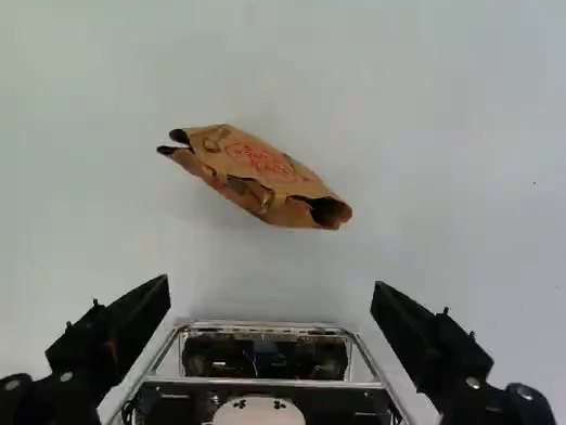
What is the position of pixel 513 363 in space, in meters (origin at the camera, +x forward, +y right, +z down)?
(0.865, 0.779, 0.513)

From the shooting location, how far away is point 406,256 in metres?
0.815

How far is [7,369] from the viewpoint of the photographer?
75.9cm

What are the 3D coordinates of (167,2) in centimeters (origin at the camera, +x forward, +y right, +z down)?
(71.5, -31.5, -56.9)

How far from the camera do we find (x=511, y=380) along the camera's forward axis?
0.866 metres

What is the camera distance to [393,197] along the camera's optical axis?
79.9cm

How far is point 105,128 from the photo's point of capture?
72.6 centimetres

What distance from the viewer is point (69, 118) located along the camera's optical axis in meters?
0.718

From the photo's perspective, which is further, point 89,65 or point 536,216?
point 536,216

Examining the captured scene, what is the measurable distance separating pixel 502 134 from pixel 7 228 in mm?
1511

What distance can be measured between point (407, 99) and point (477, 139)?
24.6 cm

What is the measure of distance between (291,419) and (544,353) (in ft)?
3.280

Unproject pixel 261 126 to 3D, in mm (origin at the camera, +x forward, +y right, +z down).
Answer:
(757, -64, -246)

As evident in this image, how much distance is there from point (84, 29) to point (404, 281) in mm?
1181

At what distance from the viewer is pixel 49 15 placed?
693 millimetres

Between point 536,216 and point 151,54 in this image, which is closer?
point 151,54

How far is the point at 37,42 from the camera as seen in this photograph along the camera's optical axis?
69.6 centimetres

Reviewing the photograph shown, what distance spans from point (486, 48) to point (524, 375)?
3.479 ft

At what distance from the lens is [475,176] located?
2.656ft

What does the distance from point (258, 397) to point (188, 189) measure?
55.9 centimetres
